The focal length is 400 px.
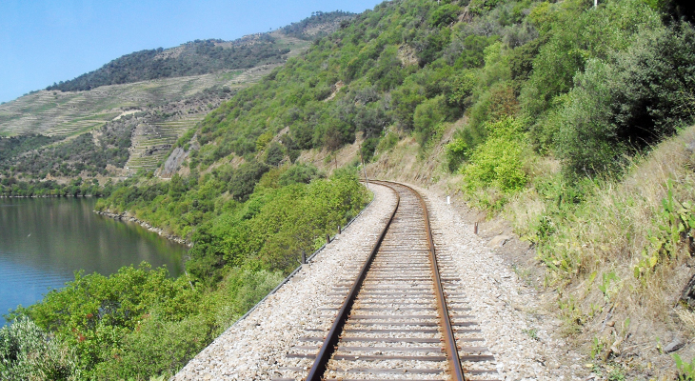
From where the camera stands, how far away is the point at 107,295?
1978cm

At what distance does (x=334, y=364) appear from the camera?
4902mm

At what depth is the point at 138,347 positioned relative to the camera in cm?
1142

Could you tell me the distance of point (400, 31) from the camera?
68.6 m

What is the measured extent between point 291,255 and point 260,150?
49.3 metres

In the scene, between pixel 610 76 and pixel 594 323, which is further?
pixel 610 76

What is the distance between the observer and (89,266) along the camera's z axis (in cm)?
4256

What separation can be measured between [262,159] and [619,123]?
187 feet

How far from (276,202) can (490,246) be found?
19.3 m

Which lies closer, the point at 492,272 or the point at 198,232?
the point at 492,272

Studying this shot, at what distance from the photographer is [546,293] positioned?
691 cm

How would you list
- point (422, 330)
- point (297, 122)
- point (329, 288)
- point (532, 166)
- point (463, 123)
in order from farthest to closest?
point (297, 122) > point (463, 123) > point (532, 166) > point (329, 288) > point (422, 330)

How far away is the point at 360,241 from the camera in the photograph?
12.6 m

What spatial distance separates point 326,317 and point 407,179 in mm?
30637

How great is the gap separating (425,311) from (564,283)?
7.87 ft

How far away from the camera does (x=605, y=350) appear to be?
4.67 m

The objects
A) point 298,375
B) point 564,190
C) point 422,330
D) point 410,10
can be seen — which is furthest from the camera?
point 410,10

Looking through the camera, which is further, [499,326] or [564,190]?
[564,190]

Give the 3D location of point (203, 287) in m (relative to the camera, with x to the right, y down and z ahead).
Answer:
(-11.11, 7.45, 30.64)

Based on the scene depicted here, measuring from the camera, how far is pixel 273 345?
18.5 ft

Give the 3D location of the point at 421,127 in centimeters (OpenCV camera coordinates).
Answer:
(673, -577, 3625)

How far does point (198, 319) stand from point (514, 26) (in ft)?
125

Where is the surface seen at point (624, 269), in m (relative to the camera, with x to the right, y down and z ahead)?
(3.88, 1.10, 5.57)
